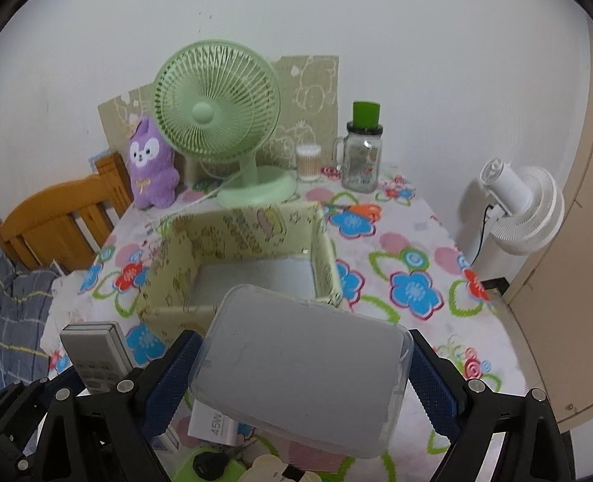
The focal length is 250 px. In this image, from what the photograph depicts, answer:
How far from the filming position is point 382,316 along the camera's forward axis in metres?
0.295

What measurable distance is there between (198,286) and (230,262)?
0.197 ft

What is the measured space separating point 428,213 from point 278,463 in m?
0.485

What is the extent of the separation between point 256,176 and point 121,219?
1.182 ft

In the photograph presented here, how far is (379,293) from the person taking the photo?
0.324 meters

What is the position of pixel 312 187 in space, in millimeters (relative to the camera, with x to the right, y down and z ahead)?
(35, -117, 541)

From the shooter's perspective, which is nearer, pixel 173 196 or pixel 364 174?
pixel 364 174

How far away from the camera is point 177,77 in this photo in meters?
0.281

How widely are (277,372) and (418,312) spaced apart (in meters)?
0.269

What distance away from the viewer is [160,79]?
0.965ft

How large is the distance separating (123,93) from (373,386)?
0.711m

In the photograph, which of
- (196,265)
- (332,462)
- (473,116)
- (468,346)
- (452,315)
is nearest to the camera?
(332,462)

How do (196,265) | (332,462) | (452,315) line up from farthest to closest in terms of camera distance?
(196,265)
(452,315)
(332,462)

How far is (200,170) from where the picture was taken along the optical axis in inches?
23.78

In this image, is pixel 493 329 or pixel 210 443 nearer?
pixel 210 443

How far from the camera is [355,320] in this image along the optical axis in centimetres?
9.8

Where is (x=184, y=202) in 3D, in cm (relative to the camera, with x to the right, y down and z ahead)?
(-25.9, -9.2, 54.1)

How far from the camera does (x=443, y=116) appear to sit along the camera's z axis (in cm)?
53.8

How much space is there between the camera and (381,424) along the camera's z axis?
71 mm

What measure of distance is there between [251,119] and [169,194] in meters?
0.302

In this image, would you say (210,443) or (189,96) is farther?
(189,96)

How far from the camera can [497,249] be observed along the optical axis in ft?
3.009

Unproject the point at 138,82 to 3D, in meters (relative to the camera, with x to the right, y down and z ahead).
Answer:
(-0.373, -0.387, 0.424)
